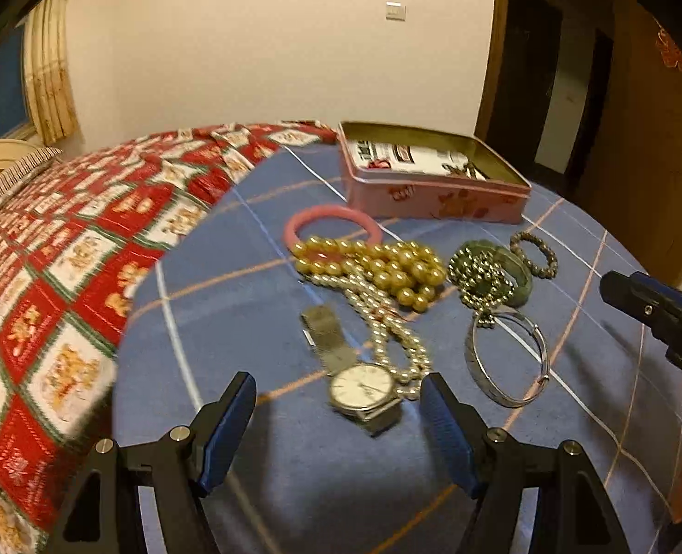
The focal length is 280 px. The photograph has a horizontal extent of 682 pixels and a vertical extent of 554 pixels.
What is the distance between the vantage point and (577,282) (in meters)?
0.206

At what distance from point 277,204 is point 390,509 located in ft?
0.804

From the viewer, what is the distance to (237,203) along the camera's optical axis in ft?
0.824

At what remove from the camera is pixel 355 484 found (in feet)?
0.319

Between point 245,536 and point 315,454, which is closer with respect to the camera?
point 245,536

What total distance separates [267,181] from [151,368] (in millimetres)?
217

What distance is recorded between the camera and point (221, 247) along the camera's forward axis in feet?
0.674

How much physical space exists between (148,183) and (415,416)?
39.2cm

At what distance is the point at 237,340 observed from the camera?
0.481ft

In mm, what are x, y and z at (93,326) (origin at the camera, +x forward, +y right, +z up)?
(156, -192, -33)

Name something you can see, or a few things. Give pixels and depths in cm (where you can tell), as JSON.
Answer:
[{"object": "white pearl strand", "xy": [391, 339]}, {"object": "silver watch", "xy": [364, 392], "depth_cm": 12.0}, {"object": "silver bangle", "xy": [507, 357]}, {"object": "pink bangle", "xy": [331, 222]}]

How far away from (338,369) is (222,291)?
3.56 inches

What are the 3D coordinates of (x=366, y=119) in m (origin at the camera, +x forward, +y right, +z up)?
(1.261, 0.129, 0.792)

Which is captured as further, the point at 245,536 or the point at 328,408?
the point at 328,408

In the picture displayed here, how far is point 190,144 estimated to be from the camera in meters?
0.420

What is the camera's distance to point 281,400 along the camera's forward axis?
0.125 metres

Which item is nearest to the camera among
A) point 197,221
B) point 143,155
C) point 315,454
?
point 315,454

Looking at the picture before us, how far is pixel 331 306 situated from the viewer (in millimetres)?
175
